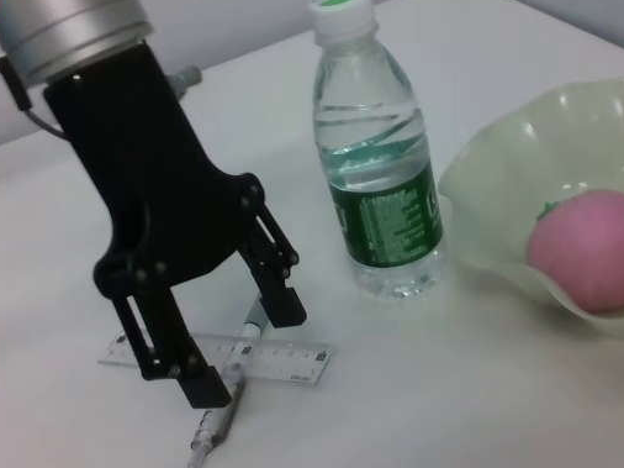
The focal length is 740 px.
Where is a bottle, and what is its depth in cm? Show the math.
Pixel: (379, 171)
Edge pixels: (320, 157), (424, 126)
Size in pixels = √((424 - 320)² + (157 - 126)²) = 109 px
Physical size ≈ 5.8 cm
Distance from the camera = focal length · physical size / size in pixels = 740 · 5.8 / 109 = 39.4 cm
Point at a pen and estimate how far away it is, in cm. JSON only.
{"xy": [218, 420], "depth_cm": 39.0}
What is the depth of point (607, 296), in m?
0.372
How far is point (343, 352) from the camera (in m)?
0.421
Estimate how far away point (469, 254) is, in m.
0.389
